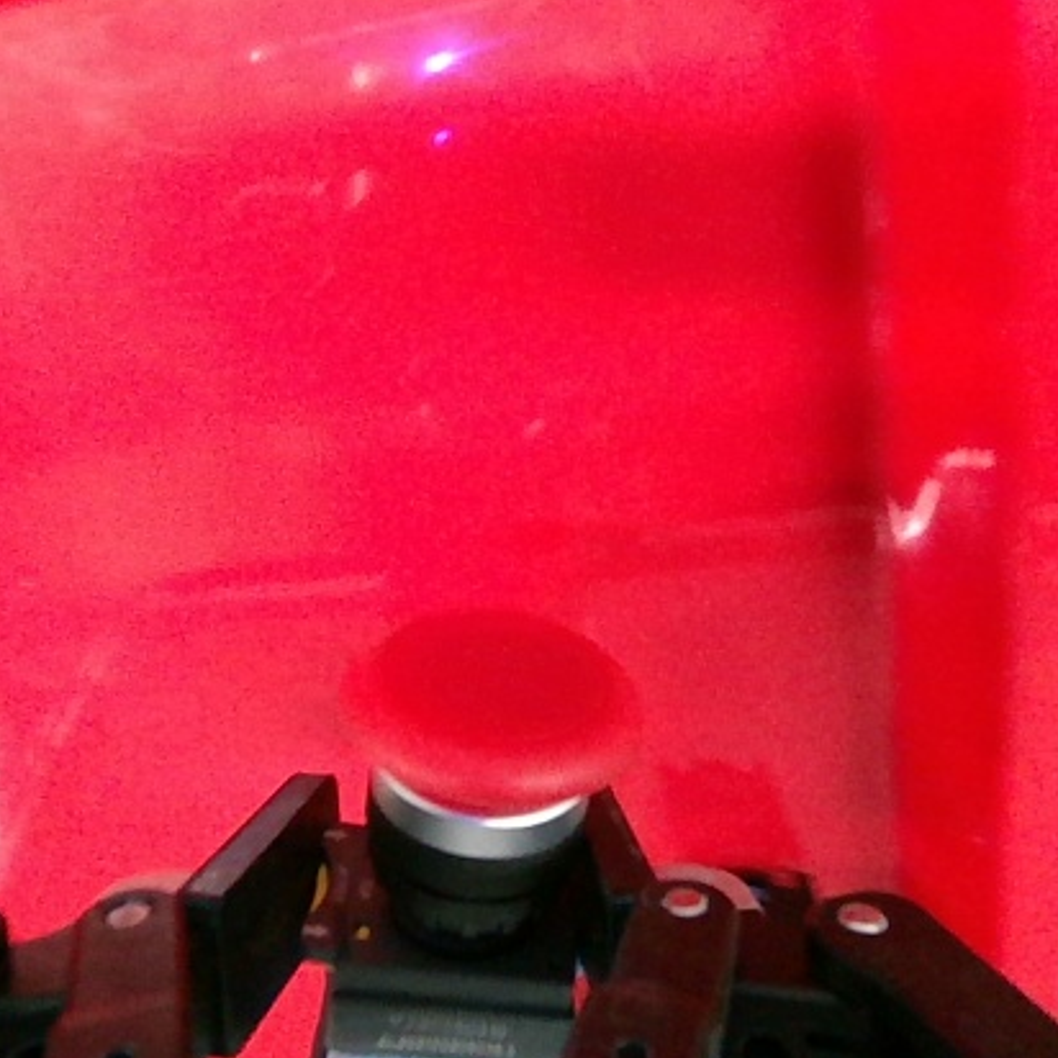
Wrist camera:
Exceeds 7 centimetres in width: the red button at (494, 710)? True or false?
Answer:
false
